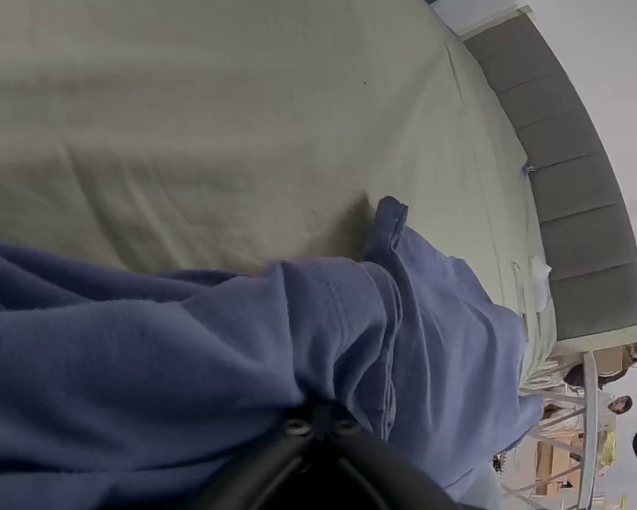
(1) Depth ordering question: point x=99, y=58 in front of point x=450, y=14 relative to the camera? Reply YES or NO.
Solution: YES
(2) I want to know how far point x=497, y=248 is from point x=369, y=463. A rough figure will do.
Solution: 44 cm
(3) Guess how far point x=369, y=463 is from the lens. A rough figure will do.
Solution: 7 cm
